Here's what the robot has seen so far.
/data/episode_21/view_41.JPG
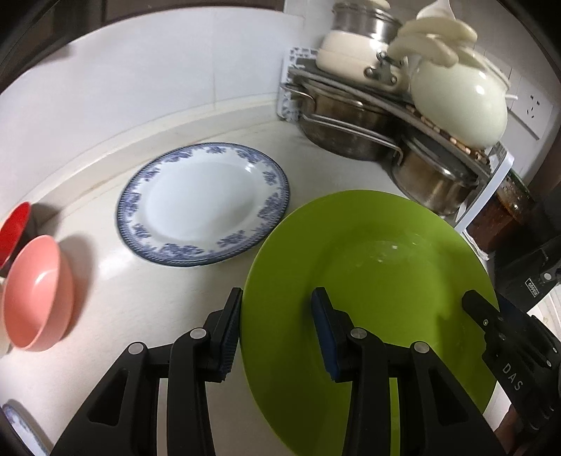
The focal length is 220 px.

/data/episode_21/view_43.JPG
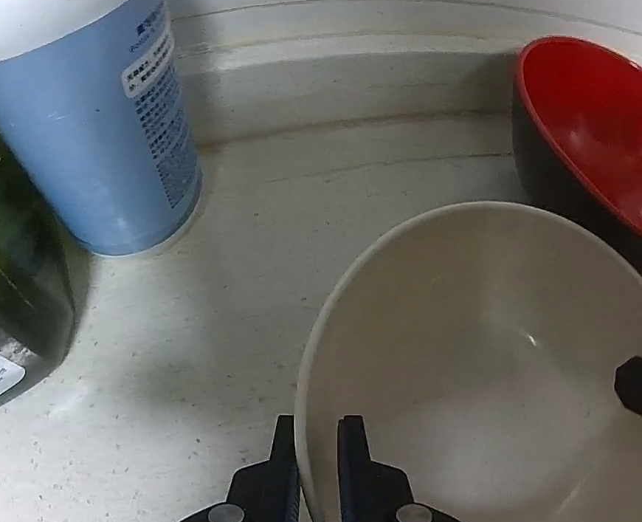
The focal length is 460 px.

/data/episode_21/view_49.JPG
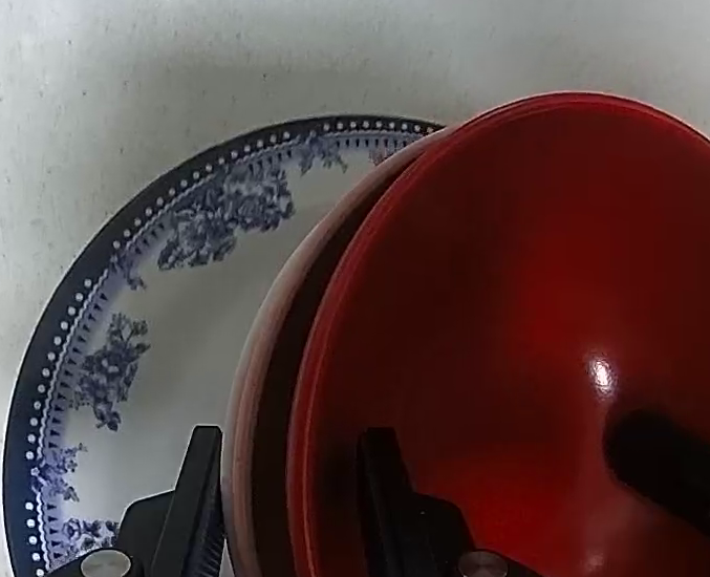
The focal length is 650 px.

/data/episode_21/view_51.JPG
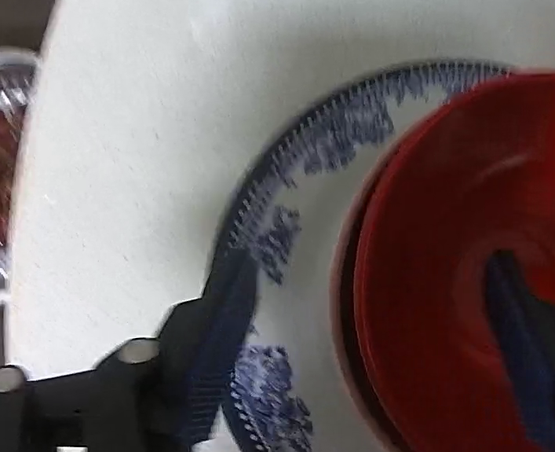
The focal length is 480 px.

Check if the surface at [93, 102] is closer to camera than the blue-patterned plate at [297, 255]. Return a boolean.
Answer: False
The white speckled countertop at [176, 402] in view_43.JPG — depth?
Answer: Approx. 14.1 centimetres.
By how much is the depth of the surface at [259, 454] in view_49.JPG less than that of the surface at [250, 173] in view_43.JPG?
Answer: 10.0 centimetres.
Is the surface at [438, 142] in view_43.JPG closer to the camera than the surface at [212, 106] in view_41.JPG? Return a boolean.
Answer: True
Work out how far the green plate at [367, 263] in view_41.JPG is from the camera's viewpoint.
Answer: Approx. 15.2 centimetres.
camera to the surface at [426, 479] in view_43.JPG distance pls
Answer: Approx. 13.4 centimetres.
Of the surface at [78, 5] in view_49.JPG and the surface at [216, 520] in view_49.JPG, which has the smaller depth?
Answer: The surface at [216, 520] in view_49.JPG.
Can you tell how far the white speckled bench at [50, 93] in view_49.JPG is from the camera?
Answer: Approx. 19.3 centimetres.
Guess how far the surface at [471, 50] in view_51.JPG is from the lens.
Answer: Approx. 22.6 centimetres.
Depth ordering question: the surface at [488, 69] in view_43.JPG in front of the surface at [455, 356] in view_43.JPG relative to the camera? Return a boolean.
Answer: False
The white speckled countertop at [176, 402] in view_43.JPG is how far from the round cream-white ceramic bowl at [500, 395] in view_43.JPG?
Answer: Approx. 11.4 centimetres.
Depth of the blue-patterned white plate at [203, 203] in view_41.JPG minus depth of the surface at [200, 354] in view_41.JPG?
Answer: Approx. 17.2 centimetres.
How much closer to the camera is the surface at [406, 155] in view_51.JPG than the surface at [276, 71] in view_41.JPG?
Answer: 21.1 centimetres.
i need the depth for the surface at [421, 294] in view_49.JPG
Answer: Approx. 13.7 centimetres.
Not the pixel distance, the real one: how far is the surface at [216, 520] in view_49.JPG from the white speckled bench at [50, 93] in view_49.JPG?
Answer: Approx. 16.4 centimetres.
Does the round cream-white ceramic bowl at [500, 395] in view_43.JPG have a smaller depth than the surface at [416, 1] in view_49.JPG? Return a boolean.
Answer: True
